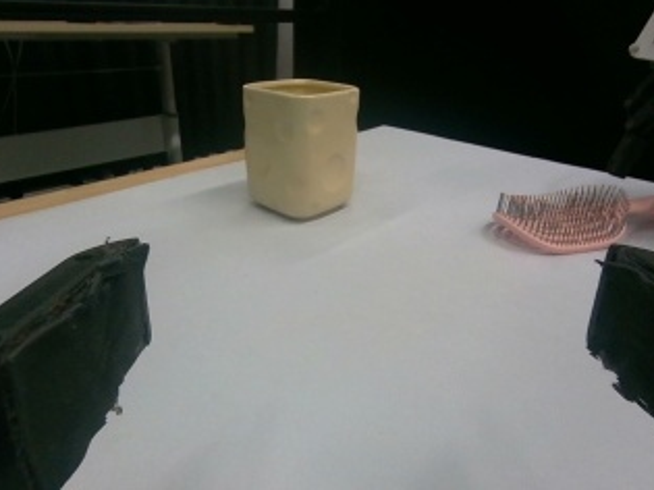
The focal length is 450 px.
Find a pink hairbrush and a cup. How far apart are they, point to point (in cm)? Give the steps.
Pink hairbrush: at (569, 221), depth ≈ 39.0 cm
Cup: at (300, 111), depth ≈ 35.5 cm
Difference in the image plane ≈ 24.7 cm
Depth difference = 39.0 − 35.5 = 3.5 cm
Distance = √(difference in the image plane² + depth difference²) = √(24.7² + 3.5²) = 24.9 cm
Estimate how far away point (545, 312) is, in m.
0.293
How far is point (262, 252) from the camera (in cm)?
35.3
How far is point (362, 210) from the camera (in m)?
0.434
